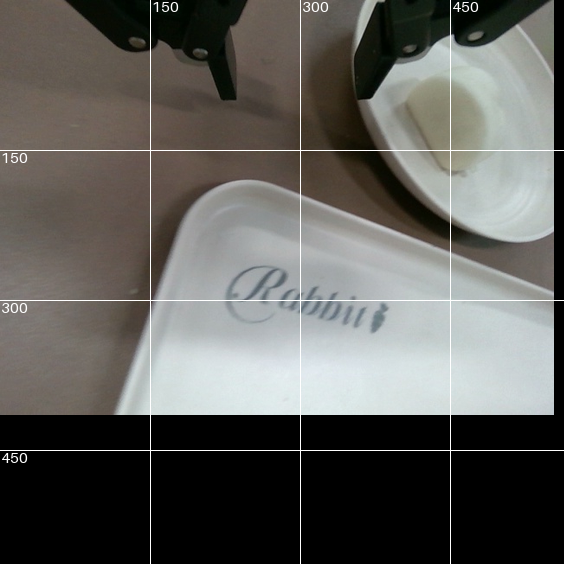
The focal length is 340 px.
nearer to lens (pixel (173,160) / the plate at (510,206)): pixel (173,160)
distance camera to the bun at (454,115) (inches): 8.4
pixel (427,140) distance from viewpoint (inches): 8.6
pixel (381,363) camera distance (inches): 6.8
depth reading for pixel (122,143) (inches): 6.0
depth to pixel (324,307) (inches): 6.6
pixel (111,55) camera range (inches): 6.4
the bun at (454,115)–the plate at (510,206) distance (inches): 3.0
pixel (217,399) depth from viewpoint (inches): 5.4
